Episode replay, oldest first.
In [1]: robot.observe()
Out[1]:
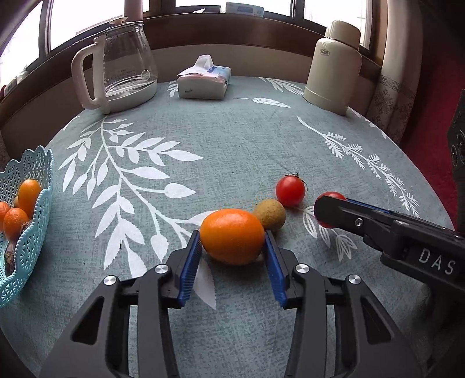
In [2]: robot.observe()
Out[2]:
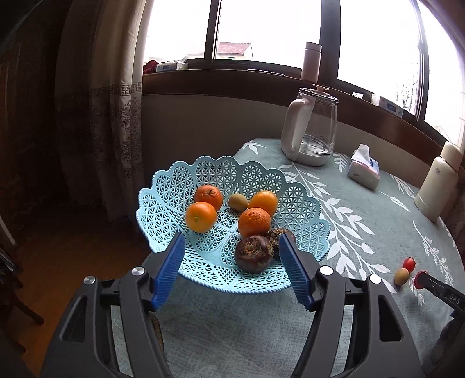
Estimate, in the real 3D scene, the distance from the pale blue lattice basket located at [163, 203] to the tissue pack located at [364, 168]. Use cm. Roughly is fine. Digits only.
46
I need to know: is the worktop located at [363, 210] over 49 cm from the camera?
No
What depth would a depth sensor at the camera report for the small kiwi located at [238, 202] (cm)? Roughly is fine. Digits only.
25
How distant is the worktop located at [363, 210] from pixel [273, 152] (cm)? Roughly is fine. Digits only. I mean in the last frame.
27
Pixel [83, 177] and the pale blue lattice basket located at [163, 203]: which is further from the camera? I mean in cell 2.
pixel [83, 177]
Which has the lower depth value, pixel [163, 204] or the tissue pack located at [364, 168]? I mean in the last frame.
pixel [163, 204]
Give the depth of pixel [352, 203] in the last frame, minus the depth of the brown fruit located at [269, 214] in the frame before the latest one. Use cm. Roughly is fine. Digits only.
18
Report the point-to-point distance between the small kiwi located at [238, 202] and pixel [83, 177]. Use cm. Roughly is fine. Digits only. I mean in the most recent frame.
132
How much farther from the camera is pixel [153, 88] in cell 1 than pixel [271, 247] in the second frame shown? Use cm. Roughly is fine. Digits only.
15
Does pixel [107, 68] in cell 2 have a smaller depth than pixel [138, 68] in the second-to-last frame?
No
